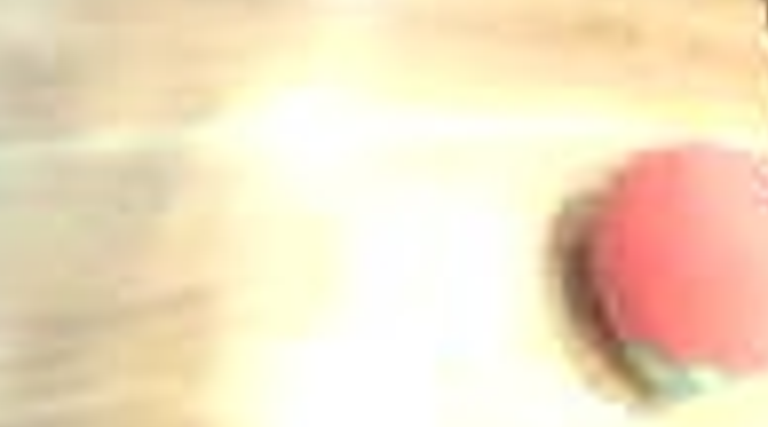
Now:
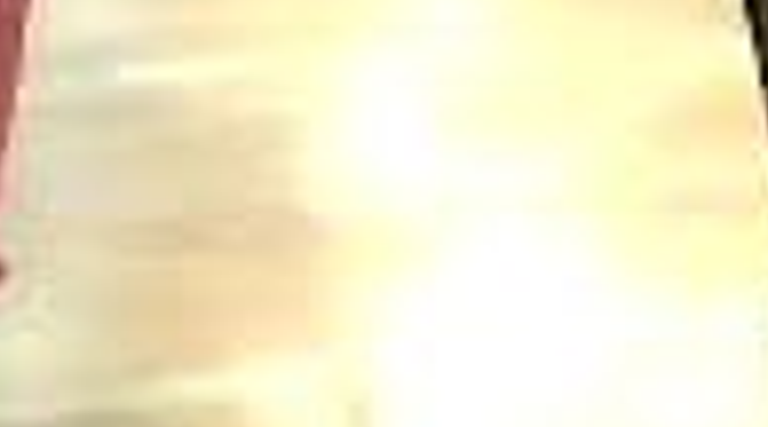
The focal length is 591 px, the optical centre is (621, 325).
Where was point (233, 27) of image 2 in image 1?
out of view
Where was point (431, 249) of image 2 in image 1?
[492, 42]
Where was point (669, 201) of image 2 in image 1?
[689, 43]
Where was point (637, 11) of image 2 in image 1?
out of view
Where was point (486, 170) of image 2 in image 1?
out of view
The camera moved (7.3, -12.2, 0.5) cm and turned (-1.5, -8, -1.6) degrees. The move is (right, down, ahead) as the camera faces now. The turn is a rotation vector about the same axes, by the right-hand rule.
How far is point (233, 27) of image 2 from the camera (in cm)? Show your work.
In image 1: out of view, so can't triangulate
Depth ≈ 25.5 cm
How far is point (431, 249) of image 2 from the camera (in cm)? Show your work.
In image 1: (492, 42)
Lens distortion: too large to triangulate
Depth ≈ 29.3 cm
